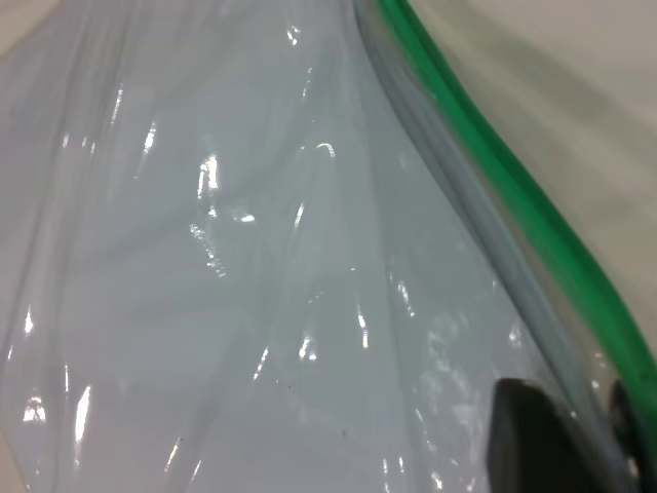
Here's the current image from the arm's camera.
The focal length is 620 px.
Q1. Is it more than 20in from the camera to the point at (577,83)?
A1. Nope.

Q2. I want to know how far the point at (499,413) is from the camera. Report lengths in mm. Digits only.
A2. 115

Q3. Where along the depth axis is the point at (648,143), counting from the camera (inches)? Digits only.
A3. 7.5

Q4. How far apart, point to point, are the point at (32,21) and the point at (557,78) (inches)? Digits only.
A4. 9.8

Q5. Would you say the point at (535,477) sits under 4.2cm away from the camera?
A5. Nope.

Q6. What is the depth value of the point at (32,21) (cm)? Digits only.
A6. 30.8

